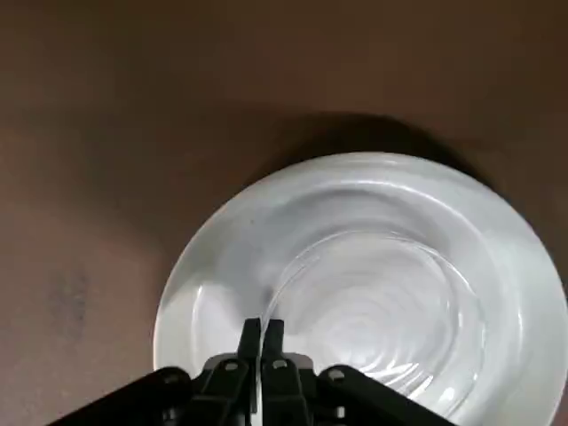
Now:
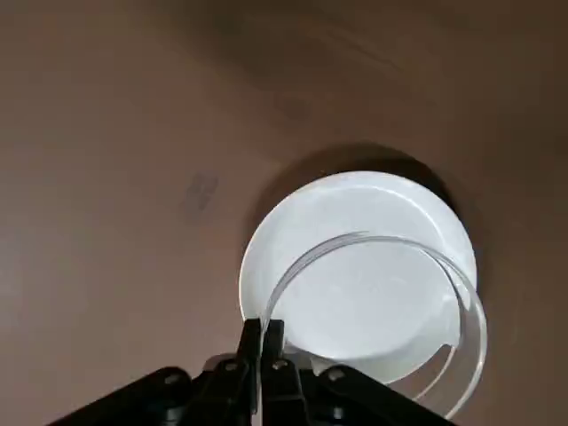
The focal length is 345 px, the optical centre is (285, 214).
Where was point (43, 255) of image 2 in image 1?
out of view
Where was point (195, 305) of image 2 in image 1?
out of view
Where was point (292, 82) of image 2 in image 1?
[121, 82]
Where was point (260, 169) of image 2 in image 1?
[136, 231]
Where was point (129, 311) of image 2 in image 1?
out of view
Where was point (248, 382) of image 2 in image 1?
on the gripper
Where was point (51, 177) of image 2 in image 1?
out of view
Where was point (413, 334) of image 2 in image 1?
[486, 384]
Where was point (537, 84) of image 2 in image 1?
out of view
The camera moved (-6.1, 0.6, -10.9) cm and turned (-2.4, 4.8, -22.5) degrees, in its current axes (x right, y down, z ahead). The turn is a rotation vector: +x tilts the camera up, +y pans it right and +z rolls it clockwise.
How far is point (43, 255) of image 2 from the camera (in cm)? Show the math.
Match in image 1: out of view, so can't triangulate
Estimated depth ≈ 27.6 cm
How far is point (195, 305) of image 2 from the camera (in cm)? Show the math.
Match in image 1: out of view, so can't triangulate
Estimated depth ≈ 28.7 cm
